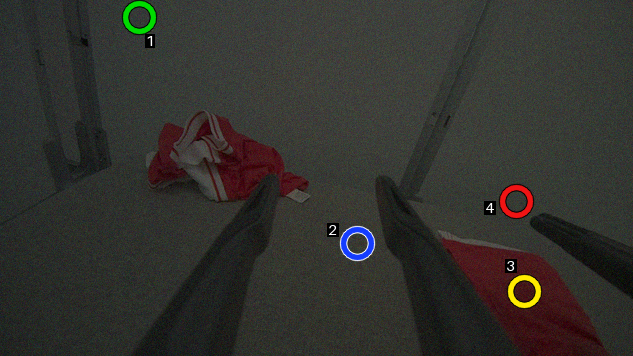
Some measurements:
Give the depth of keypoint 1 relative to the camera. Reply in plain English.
Estimated at 60.7 centimetres.

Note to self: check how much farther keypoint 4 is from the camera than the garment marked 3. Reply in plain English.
The gap is 54.8 centimetres.

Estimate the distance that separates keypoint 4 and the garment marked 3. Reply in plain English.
About 71.2 centimetres apart.

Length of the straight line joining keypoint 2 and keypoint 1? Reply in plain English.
The distance is about 77.3 centimetres.

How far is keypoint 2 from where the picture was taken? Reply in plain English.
Roughly 31.2 centimetres from the viewpoint.

